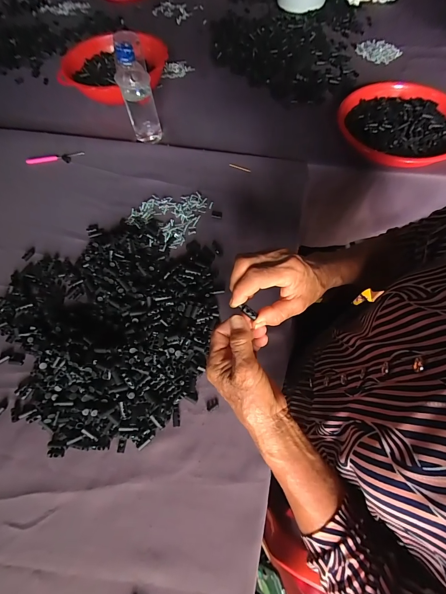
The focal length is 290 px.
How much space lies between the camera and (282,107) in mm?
704

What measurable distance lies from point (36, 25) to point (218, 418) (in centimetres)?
139.6

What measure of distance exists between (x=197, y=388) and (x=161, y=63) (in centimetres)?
84.1

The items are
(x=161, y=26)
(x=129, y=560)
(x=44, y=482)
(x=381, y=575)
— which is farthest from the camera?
(x=161, y=26)

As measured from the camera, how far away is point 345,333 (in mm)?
337

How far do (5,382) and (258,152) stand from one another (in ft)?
2.01

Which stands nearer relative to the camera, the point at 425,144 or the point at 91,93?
the point at 425,144

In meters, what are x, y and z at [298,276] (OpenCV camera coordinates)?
(0.075, -0.021, 0.287)

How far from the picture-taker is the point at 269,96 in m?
0.72

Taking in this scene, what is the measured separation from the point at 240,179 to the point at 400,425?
1.652ft

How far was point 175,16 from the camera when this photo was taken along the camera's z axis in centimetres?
97.1

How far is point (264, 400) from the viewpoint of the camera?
0.26m

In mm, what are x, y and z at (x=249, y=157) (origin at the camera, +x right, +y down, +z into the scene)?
(55, -290, 594)

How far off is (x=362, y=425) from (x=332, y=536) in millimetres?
106

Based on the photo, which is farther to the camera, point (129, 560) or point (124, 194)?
point (124, 194)

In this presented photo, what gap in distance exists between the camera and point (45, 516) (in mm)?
336

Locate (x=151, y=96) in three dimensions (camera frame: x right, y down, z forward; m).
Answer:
(-0.151, -0.427, 0.610)

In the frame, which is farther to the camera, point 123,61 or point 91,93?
point 91,93

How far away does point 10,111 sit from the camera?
2.445ft

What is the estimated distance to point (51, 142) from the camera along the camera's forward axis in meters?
0.64

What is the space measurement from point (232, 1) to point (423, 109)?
828mm

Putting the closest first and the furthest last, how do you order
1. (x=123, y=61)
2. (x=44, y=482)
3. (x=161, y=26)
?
(x=44, y=482) < (x=123, y=61) < (x=161, y=26)

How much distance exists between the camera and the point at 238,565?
311 mm
